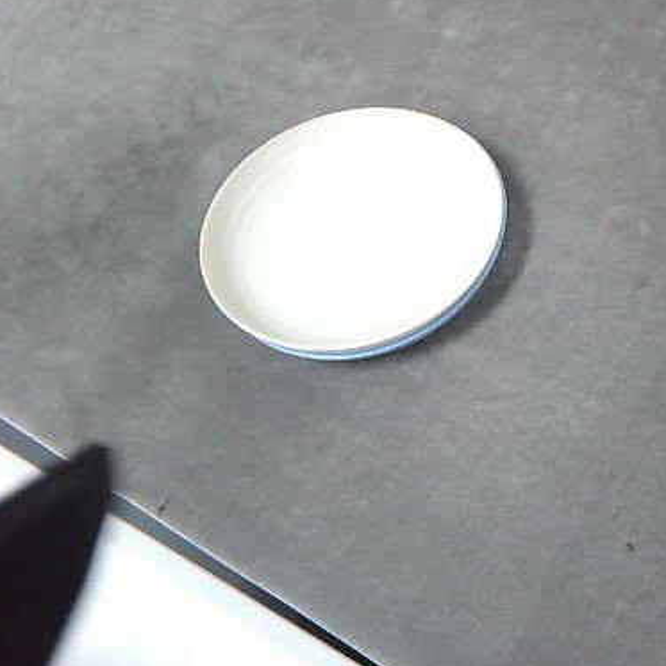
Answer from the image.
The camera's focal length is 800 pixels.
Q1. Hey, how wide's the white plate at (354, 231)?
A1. 20.2 cm.

